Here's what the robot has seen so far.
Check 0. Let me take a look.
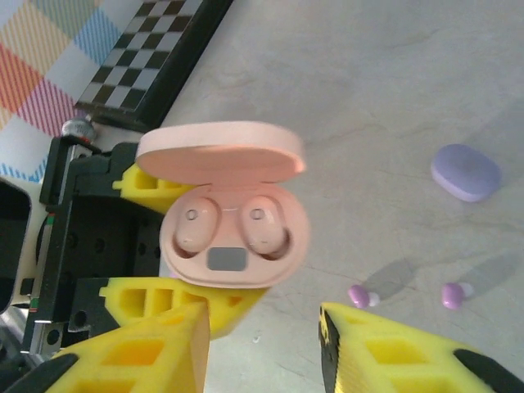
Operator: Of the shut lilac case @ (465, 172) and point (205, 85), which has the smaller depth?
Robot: The shut lilac case @ (465, 172).
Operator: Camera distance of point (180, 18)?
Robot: 55.3 centimetres.
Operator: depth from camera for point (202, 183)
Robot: 13.0 centimetres.
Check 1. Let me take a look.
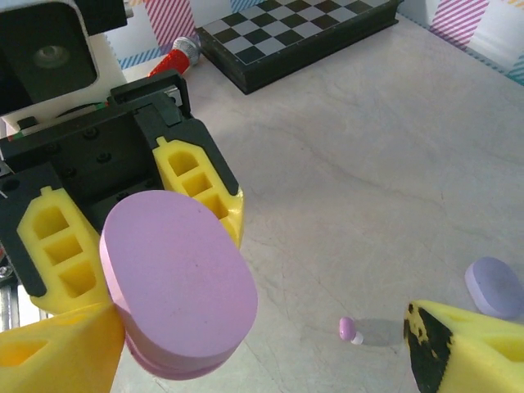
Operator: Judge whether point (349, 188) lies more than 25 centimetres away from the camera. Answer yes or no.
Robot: Yes.
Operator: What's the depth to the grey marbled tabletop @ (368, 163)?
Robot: 43.7 centimetres.
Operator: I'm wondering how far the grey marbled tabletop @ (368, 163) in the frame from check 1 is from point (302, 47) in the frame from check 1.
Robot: 24.4 centimetres.
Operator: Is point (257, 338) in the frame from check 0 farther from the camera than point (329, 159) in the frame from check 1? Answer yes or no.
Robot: No.
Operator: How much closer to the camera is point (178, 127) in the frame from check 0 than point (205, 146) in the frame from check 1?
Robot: 3.8 centimetres.
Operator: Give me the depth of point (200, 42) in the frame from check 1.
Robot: 60.1 centimetres.
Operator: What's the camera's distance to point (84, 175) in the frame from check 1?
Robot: 15.0 centimetres.
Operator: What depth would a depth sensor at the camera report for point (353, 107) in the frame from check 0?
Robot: 39.5 centimetres.
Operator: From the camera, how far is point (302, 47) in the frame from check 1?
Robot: 54.0 centimetres.
